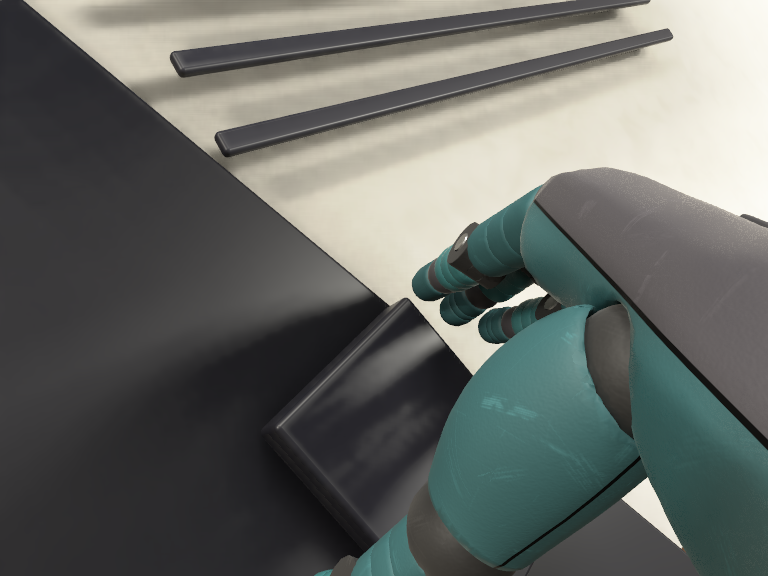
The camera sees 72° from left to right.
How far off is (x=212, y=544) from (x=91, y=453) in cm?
4.3

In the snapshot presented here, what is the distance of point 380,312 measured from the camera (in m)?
0.210

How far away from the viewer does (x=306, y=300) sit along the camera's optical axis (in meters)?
0.196

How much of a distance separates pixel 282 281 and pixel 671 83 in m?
0.408

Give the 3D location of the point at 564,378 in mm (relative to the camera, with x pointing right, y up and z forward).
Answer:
(27, -13, 78)

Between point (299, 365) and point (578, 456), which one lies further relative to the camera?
point (299, 365)

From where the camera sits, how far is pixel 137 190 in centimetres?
17.9

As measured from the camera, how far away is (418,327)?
0.196 m

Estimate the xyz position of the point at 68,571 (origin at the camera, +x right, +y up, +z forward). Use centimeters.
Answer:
(-8.2, -7.3, 13.8)

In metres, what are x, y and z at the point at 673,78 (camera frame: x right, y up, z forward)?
(0.243, 0.176, 0.448)

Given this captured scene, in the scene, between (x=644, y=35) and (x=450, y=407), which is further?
(x=644, y=35)

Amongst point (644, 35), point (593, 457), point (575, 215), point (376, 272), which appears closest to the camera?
point (593, 457)

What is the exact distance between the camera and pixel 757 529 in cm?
5.3

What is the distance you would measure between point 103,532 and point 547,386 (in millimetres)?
130

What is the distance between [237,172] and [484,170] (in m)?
0.138

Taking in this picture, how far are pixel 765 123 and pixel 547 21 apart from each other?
0.951 feet

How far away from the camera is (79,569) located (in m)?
0.139

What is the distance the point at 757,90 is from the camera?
1.752 ft

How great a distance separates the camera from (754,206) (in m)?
0.444

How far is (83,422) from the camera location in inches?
5.90

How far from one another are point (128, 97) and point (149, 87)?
2.6cm

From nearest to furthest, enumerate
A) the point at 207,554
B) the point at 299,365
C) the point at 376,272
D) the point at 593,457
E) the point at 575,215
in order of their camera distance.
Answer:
the point at 593,457 < the point at 575,215 < the point at 207,554 < the point at 299,365 < the point at 376,272

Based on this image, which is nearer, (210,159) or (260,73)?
(210,159)
